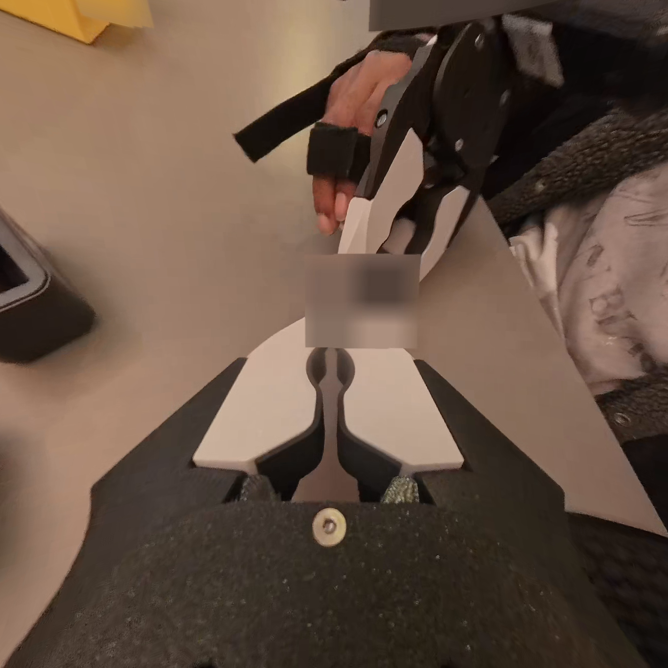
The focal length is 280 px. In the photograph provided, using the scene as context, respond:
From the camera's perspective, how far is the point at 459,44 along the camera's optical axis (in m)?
0.132

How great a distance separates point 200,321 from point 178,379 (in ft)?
0.133

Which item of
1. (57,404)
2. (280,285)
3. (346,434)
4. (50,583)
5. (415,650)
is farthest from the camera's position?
(280,285)

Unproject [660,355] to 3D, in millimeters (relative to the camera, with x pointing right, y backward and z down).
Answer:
(266, -228, 18)

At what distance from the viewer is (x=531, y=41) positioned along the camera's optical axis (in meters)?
0.131

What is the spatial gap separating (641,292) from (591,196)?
0.100m

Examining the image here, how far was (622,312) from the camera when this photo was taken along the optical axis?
0.242 m

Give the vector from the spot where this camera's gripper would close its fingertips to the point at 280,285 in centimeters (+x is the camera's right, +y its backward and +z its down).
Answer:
(-4.0, -7.3, -2.8)

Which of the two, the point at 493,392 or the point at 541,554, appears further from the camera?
the point at 493,392

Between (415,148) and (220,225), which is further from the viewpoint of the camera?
(220,225)

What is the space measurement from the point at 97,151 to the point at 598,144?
15.65 inches

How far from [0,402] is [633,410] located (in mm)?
438

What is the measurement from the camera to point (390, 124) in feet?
0.450

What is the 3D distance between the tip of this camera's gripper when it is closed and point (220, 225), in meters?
0.140

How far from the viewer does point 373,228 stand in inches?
6.31

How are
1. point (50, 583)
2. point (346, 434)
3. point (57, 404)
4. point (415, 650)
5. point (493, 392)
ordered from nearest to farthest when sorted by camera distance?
point (415, 650) < point (346, 434) < point (50, 583) < point (57, 404) < point (493, 392)

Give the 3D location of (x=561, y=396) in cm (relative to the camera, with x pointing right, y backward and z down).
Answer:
(20.8, -25.6, 5.7)

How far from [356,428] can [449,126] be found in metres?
0.168

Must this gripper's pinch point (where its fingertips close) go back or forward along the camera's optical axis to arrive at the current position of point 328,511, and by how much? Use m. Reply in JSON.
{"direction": "back", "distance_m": 0.092}

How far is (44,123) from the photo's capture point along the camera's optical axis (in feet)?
0.682

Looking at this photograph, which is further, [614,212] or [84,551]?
[614,212]

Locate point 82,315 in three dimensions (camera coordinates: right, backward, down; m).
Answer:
(-0.140, -0.156, -0.011)

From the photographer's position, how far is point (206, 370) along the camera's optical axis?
18.0 cm

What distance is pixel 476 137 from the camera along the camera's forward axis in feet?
0.551

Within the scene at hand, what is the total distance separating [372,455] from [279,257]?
0.190 m

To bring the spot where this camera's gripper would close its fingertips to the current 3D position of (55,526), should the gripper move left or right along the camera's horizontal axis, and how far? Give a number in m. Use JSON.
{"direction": "left", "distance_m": 0.133}

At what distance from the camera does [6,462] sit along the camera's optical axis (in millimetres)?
138
